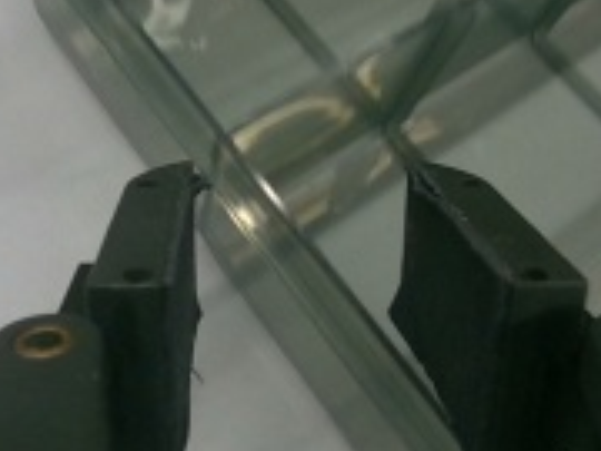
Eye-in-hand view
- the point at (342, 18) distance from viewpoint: 17 centimeters
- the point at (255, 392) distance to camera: 13 centimeters
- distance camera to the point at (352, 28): 17 centimeters
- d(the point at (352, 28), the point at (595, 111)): 6 centimeters
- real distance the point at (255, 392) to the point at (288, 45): 8 centimeters
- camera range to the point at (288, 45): 16 centimeters
